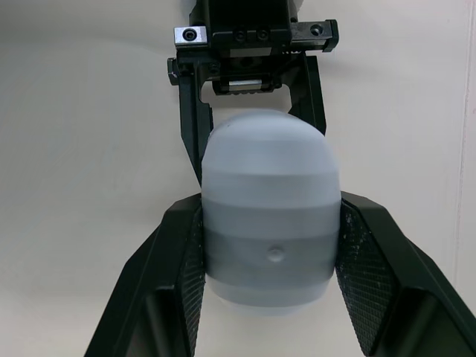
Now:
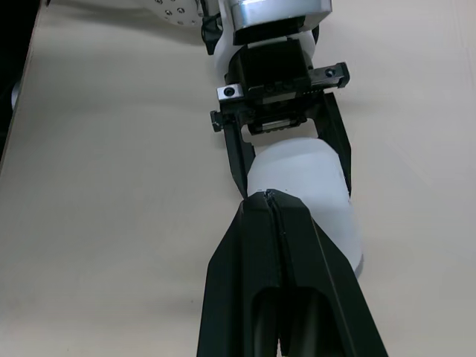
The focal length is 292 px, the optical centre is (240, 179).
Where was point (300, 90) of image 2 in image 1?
[277, 46]
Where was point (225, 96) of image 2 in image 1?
[184, 40]
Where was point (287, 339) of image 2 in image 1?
on the gripper
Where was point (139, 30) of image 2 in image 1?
out of view
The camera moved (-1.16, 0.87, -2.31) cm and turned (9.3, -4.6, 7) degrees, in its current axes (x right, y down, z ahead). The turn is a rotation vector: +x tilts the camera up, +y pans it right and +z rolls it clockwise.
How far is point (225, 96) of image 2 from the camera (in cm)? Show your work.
Same point in image 1: (184, 40)
Lens distortion: small
Corrected for the turn = (184, 40) rotated by (-9.3, 4.6, -7) degrees = (198, 101)
Parallax in x = 198 - 225 = -27 px
Pixels from centre = 198 - 240 = -42 px
Depth = (focal length * move right - pixels from centre * move ahead) / parallax = (292 * (-1.16) - (-42) * (-2.31)) / (-27) = (-338.72 - 97.02) / (-27) = -435.74 / (-27) = 16.1 cm
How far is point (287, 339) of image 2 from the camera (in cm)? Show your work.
Same point in image 1: it moves with the camera, so can't triangulate
Estimated depth ~ 6.5 cm
